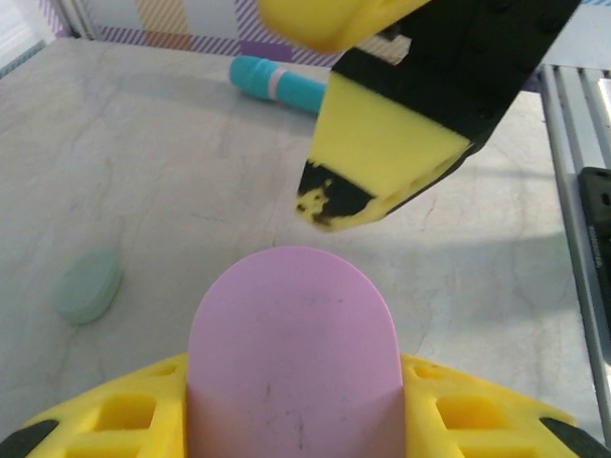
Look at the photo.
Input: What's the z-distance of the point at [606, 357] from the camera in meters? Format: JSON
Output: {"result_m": 0.280}
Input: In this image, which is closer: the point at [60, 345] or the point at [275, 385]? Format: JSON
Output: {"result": "point at [275, 385]"}
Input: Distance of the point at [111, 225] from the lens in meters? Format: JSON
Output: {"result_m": 0.362}
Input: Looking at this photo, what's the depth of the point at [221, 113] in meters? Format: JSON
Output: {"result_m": 0.473}
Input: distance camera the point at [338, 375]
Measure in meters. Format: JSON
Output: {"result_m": 0.068}
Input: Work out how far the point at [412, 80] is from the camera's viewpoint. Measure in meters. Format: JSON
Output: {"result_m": 0.147}
